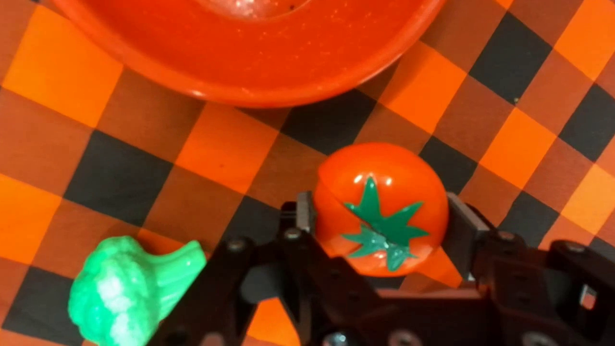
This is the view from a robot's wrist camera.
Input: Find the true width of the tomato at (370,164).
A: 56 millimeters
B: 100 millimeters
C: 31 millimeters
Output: A: 56 millimeters
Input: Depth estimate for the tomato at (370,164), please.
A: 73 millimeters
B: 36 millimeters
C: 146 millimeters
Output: C: 146 millimeters
